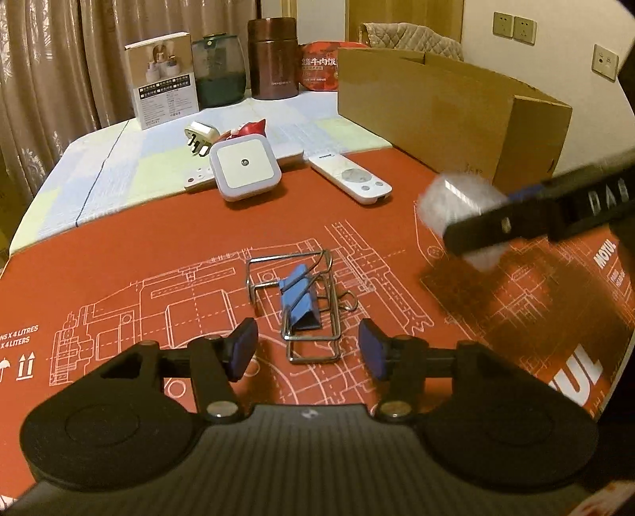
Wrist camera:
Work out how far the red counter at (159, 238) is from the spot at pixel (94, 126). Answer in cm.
139.2 centimeters

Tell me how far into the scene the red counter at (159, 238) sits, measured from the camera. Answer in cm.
25.5 centimeters

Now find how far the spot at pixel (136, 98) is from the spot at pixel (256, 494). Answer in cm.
63.3 centimeters

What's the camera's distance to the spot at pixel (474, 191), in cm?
14.9 centimeters

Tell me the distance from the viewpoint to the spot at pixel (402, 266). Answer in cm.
22.4 centimeters

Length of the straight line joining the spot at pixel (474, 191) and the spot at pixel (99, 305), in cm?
28.0 centimeters

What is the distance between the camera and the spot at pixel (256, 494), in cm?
3.6 centimeters

